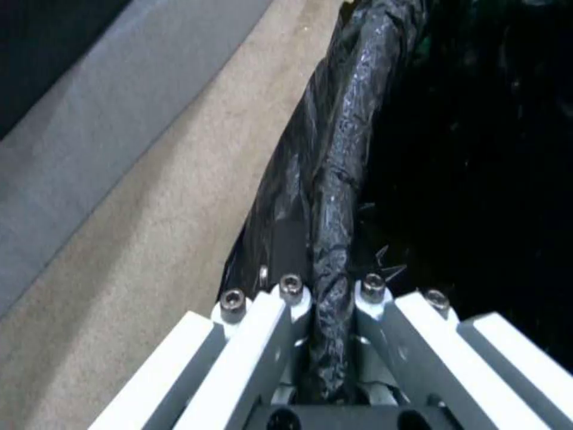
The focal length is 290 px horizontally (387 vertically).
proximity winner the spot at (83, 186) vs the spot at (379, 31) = spot at (379, 31)
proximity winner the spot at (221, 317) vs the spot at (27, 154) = spot at (221, 317)
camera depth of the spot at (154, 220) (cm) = 48.1
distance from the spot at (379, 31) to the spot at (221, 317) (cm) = 10.1
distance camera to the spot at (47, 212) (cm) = 40.7
